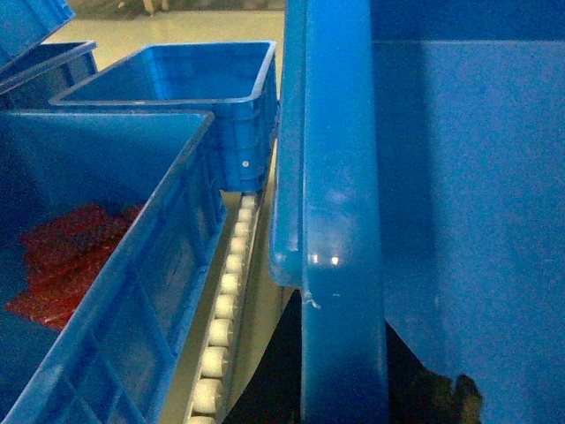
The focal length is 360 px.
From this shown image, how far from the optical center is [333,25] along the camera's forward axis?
87mm

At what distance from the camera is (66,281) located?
1.382ft

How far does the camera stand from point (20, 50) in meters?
0.677

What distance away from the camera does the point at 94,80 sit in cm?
65.1

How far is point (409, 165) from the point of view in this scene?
24.9 cm

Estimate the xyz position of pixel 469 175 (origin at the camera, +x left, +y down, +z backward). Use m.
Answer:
(-0.121, -0.031, -0.244)

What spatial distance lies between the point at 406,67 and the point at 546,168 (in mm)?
120

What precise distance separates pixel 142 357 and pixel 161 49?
2.591 ft

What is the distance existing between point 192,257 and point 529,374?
0.343 metres

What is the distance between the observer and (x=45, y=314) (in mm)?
387

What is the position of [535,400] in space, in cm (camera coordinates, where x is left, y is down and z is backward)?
(-13.6, 10.0, -19.9)

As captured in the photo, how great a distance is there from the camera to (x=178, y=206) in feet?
1.228

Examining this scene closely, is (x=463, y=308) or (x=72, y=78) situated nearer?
(x=463, y=308)

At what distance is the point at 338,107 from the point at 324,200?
0.022 m

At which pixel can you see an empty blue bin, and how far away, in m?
(191,85), 0.898 m

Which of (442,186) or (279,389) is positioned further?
(442,186)

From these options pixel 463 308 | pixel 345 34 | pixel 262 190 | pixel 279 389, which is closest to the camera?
pixel 279 389

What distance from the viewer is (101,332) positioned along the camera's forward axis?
0.238 m
